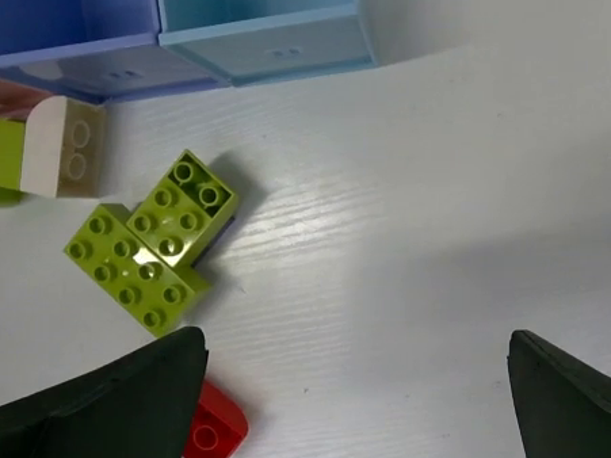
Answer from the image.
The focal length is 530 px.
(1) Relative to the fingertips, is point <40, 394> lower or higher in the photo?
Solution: lower
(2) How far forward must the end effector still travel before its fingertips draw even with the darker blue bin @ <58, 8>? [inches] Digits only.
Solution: 6.9
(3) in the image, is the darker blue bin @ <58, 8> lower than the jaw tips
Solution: no
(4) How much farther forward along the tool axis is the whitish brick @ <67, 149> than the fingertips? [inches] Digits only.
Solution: 4.9
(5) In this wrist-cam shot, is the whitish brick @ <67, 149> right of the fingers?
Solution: no
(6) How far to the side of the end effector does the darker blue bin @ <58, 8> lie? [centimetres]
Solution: left 14.6
